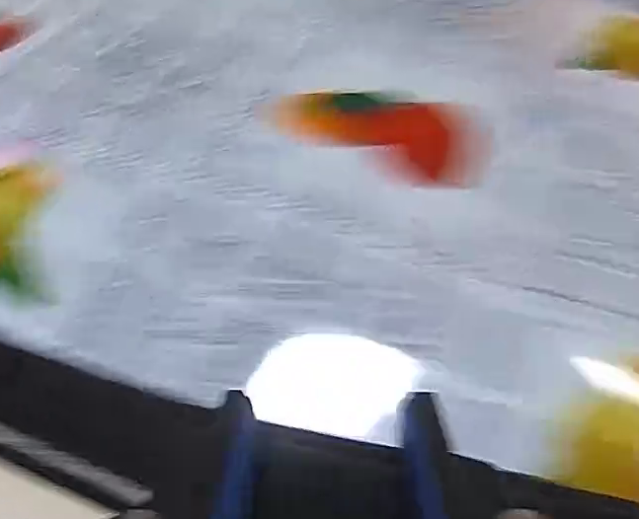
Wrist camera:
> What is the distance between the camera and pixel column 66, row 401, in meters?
0.139
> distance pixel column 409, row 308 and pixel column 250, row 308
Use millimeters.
50
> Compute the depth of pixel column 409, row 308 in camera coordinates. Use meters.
0.193
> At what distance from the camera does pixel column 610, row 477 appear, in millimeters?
155
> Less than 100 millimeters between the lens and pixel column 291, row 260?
No
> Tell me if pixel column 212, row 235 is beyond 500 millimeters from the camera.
No
